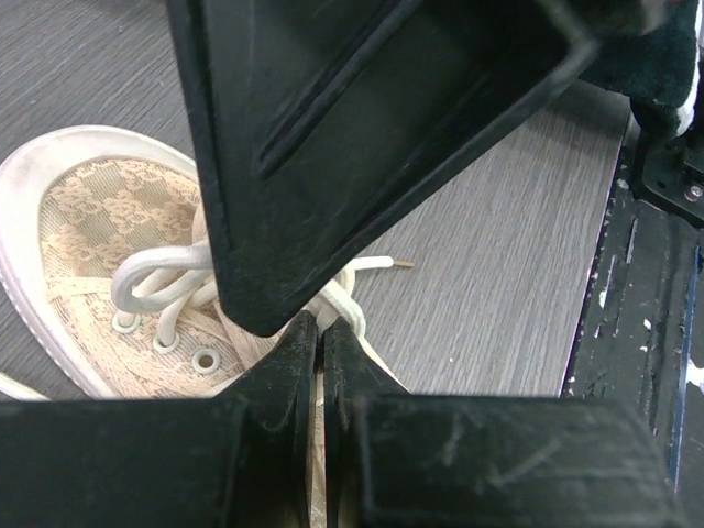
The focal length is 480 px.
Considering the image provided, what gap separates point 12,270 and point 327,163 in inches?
5.28

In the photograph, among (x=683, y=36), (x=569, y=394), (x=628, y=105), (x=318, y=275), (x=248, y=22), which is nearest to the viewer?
(x=248, y=22)

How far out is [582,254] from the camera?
11.40 inches

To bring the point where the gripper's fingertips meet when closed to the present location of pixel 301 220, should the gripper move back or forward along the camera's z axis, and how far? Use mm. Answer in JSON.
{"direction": "back", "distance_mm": 61}

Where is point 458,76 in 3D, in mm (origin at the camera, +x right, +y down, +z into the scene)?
(17, -31, 78)

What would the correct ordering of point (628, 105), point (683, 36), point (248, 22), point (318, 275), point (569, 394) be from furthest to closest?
point (628, 105) → point (683, 36) → point (569, 394) → point (318, 275) → point (248, 22)

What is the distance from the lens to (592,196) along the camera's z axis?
31.5 cm

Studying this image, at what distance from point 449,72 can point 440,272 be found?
0.18m

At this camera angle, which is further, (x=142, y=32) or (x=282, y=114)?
(x=142, y=32)

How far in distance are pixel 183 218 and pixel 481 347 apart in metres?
0.16

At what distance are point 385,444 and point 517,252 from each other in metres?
0.26

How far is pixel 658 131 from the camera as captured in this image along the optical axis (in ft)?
1.08

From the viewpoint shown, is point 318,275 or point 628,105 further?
point 628,105

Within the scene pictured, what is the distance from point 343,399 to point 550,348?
20.4 centimetres

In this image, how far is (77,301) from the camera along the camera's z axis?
15.1cm

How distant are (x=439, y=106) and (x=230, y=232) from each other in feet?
0.14

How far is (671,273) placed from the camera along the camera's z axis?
301mm

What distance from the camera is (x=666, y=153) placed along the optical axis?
0.34m

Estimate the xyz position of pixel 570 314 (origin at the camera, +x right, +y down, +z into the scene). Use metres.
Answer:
(0.120, 0.028, 0.267)

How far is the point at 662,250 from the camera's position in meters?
0.31

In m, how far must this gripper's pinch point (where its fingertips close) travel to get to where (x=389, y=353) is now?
0.09

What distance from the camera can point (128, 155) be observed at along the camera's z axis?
0.586ft

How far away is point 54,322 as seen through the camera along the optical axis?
15.0 cm

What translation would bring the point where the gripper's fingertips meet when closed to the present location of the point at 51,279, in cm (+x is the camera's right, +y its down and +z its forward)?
(-9.1, -1.3, 0.5)

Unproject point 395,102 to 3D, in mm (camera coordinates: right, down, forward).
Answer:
(7, -27, 79)

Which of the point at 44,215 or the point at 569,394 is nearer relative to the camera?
the point at 44,215

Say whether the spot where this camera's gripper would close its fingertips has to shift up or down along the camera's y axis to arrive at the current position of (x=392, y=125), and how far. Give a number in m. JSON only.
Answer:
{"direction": "up", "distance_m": 0.042}
